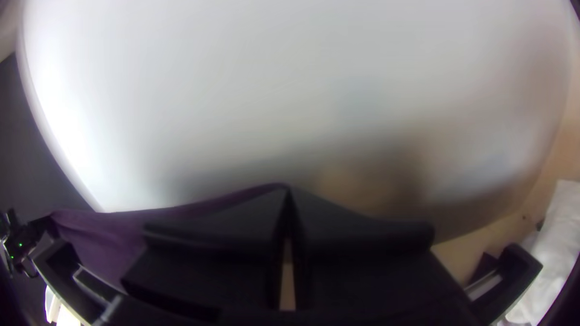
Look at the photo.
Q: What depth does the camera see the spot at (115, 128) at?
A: The camera is separated from the spot at (115, 128) by 21.3 centimetres.
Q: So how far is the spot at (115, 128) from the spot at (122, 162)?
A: The spot at (115, 128) and the spot at (122, 162) sit about 5.3 centimetres from each other.
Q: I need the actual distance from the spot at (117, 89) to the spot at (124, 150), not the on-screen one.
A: Going straight from the spot at (117, 89) to the spot at (124, 150) covers 8.5 centimetres.
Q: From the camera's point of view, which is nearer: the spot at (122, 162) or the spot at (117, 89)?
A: Comparing the spot at (122, 162) and the spot at (117, 89), the smaller distance from the camera belongs to the spot at (117, 89).
